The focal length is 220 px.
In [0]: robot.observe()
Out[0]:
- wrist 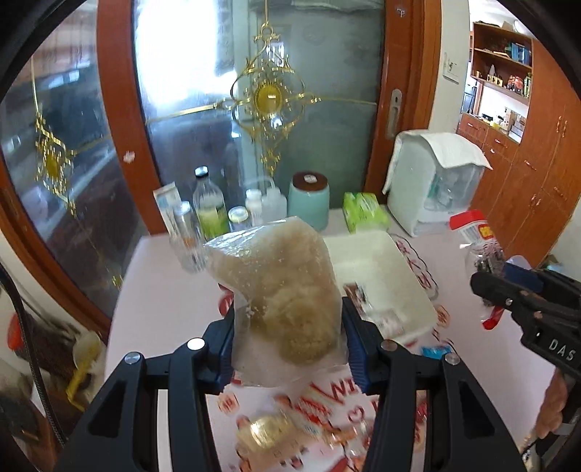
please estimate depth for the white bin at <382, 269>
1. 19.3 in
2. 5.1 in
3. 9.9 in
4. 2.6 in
1.
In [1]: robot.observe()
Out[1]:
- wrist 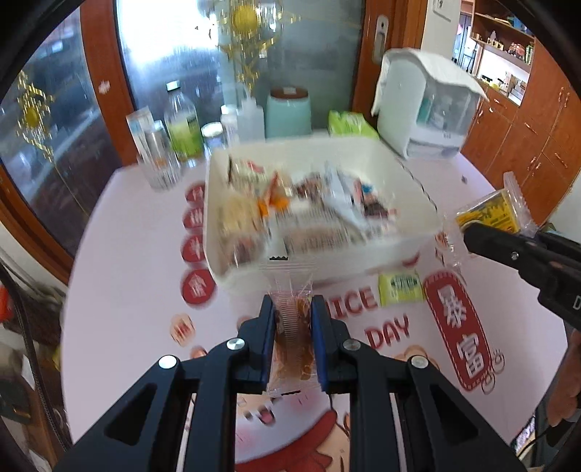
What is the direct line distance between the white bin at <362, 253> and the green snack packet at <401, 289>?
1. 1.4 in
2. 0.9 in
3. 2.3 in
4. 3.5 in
4.
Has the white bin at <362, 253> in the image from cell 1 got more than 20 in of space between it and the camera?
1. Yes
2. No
2.
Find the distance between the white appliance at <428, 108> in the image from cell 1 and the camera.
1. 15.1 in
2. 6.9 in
1.
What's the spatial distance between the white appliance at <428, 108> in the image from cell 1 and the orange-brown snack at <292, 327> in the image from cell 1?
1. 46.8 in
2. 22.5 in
2.
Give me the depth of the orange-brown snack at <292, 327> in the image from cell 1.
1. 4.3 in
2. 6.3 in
1.
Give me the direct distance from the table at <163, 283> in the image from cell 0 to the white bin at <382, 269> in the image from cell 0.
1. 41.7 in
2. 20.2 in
2.
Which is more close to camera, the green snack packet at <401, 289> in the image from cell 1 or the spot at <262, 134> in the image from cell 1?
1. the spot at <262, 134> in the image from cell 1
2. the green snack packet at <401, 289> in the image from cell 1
2.
